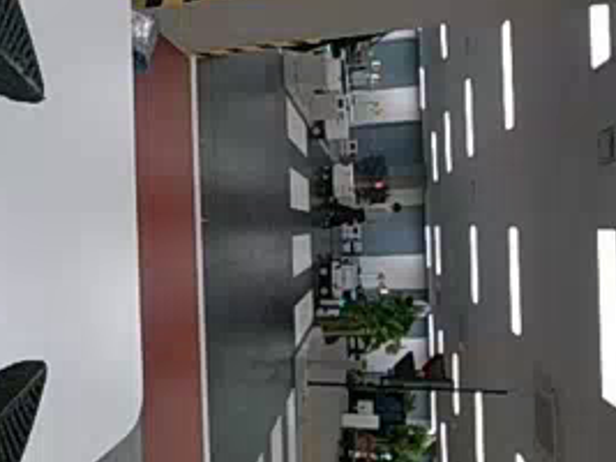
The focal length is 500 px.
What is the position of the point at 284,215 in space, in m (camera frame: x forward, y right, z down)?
(6.544, -0.321, -0.195)

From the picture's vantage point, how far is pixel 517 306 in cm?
635.3

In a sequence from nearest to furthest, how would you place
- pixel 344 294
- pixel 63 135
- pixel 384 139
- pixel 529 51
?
pixel 63 135 < pixel 529 51 < pixel 344 294 < pixel 384 139

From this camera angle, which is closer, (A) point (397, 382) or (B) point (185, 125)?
(B) point (185, 125)

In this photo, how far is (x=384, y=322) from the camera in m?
9.50

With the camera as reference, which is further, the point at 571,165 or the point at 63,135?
the point at 571,165

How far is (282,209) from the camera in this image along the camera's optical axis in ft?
20.73

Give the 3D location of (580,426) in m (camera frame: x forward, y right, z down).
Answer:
(4.573, 2.296, 1.665)

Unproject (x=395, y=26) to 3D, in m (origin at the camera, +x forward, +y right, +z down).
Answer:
(2.759, 0.461, -1.099)

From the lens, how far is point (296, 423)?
656.7 cm

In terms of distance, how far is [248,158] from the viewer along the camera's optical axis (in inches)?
185.69

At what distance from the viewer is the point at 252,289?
4719 mm

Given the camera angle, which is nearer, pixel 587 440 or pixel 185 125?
pixel 185 125

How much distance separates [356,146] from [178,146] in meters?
11.24

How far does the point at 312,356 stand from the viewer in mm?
7960

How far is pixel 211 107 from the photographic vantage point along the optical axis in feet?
12.04

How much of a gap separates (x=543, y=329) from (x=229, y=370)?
11.296ft

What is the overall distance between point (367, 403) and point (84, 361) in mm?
14282

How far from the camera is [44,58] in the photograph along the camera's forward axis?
1.292 feet

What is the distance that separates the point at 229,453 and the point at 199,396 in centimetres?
83.0

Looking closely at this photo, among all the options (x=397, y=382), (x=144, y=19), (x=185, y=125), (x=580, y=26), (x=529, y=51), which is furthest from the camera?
(x=397, y=382)

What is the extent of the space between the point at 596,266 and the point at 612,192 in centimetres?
63.9

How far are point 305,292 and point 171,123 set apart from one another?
535.8 cm
